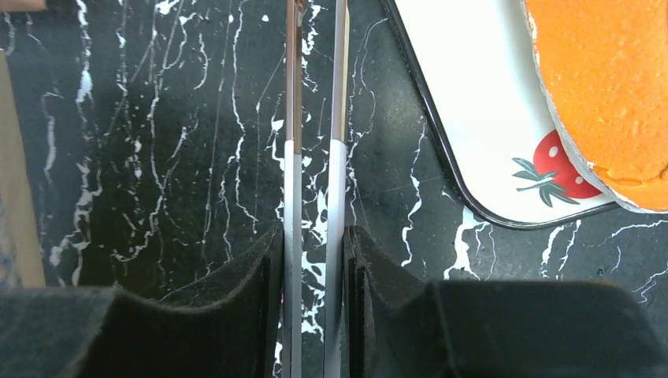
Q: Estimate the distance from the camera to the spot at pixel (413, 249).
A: 24 centimetres
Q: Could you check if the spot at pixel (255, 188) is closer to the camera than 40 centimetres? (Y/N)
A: Y
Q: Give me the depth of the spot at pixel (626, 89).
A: 15 centimetres
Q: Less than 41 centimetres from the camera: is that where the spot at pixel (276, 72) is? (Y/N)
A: Y
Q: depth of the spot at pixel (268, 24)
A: 24 centimetres
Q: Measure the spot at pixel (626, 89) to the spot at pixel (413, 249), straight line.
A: 14 centimetres
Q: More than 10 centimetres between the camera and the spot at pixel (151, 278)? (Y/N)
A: Y
